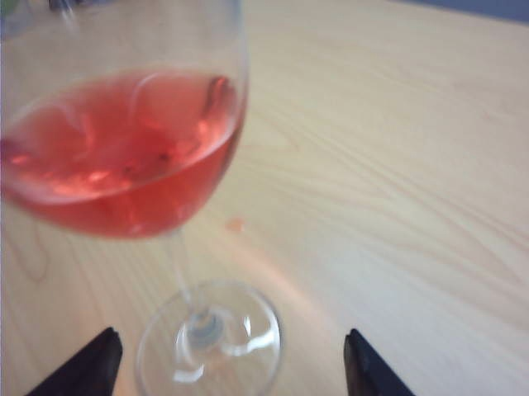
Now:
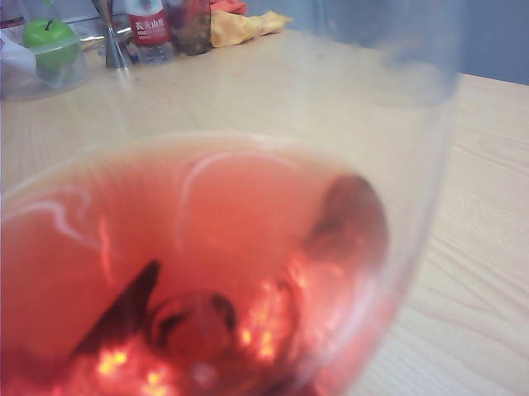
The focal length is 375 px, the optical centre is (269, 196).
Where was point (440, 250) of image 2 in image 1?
[359, 157]
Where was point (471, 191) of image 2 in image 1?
[391, 111]
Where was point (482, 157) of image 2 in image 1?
[405, 81]
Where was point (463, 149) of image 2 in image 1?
[391, 76]
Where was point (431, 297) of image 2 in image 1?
[347, 191]
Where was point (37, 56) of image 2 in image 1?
out of view
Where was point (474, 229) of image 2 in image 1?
[387, 140]
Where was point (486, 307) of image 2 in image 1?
[386, 194]
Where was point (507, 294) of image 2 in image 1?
[403, 185]
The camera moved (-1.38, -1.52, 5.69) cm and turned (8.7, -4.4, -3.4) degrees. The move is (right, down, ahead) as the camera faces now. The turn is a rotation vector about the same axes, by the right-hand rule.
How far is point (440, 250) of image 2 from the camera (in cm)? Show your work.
Same point in image 1: (359, 157)
Lens distortion: small
Without the rotation = (359, 157) rotated by (-8.7, 4.4, 3.4) degrees = (390, 220)
Parallax in x = 390 - 440 = -50 px
Pixels from centre = 390 - 269 = 121 px
Depth = (focal length · move right - pixels from centre · move ahead) / parallax = (375 · (-1.38) - 121 · 5.69) / (-50) = (-517.5 - 688.49) / (-50) = -1205.99 / (-50) = 24.1 cm
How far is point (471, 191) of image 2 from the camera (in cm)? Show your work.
Same point in image 1: (391, 111)
Lens distortion: small
Without the rotation = (391, 111) rotated by (-8.7, 4.4, 3.4) degrees = (424, 176)
Parallax in x = 424 - 471 = -47 px
Pixels from centre = 424 - 269 = 155 px
Depth = (focal length · move right - pixels from centre · move ahead) / parallax = (375 · (-1.38) - 155 · 5.69) / (-47) = (-517.5 - 881.95) / (-47) = -1399.45 / (-47) = 29.8 cm
